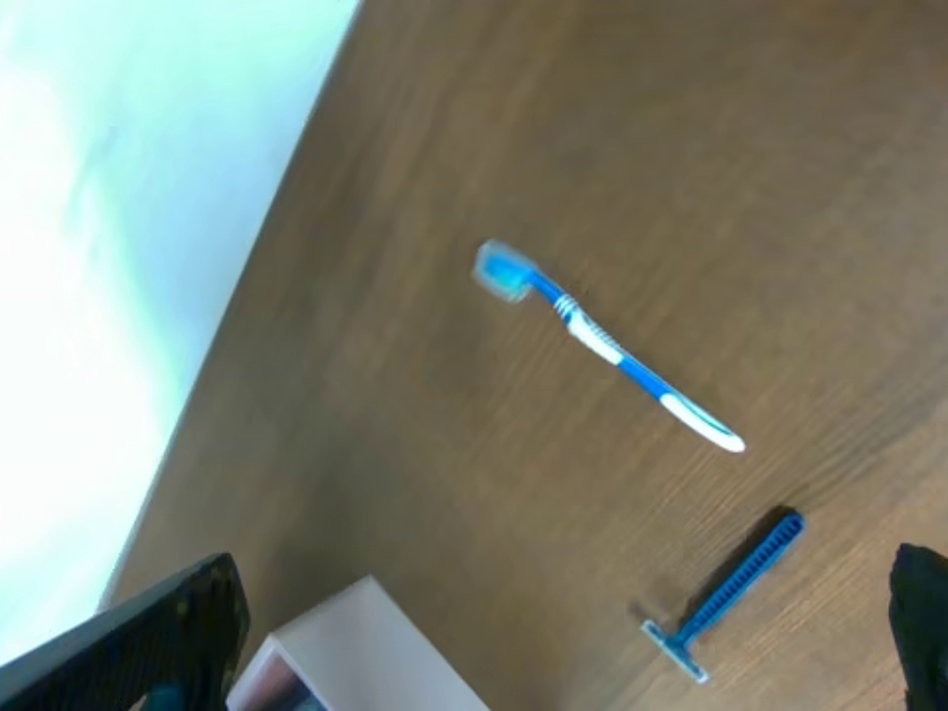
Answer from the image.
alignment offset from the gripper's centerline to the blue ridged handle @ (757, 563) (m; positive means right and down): [0.110, 0.176]
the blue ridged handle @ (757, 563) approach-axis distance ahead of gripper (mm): 197
